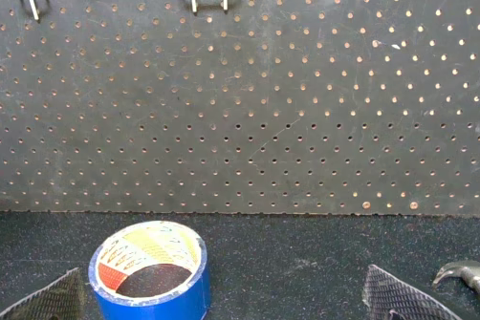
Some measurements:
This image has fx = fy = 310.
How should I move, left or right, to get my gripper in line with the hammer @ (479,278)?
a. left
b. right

b

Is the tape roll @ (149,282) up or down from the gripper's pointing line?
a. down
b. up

a

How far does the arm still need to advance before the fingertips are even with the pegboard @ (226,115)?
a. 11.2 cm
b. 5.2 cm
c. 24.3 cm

c

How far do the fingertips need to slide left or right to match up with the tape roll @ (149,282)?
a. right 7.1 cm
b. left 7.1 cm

b

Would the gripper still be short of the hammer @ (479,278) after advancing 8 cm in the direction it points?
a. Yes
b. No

a

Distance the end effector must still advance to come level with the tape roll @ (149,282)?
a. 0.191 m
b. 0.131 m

b

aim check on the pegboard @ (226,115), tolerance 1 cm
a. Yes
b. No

b

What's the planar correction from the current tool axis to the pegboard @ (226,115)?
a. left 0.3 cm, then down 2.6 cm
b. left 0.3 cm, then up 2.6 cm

a

